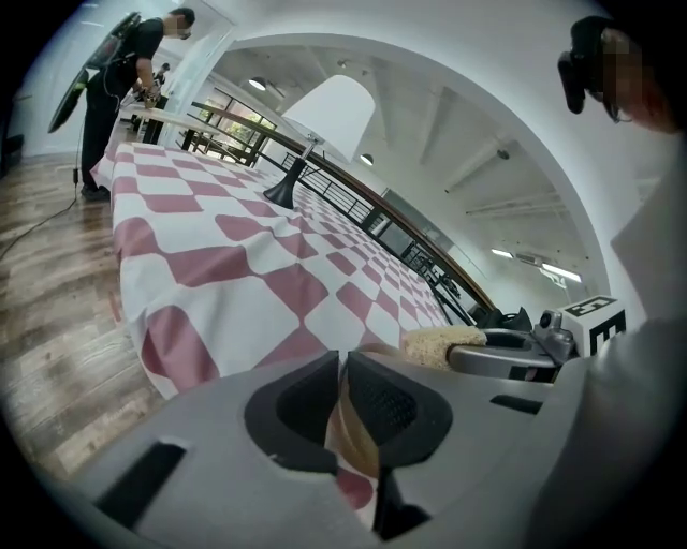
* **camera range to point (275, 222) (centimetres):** 30.7
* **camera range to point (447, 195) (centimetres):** 487.8
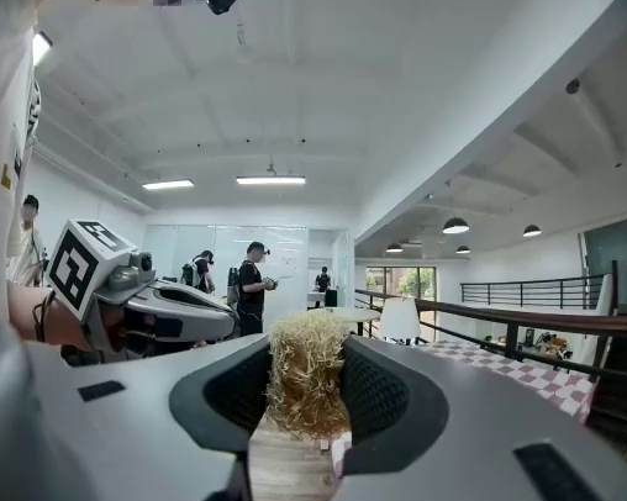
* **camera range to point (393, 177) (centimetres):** 229.9
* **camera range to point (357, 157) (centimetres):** 331.4
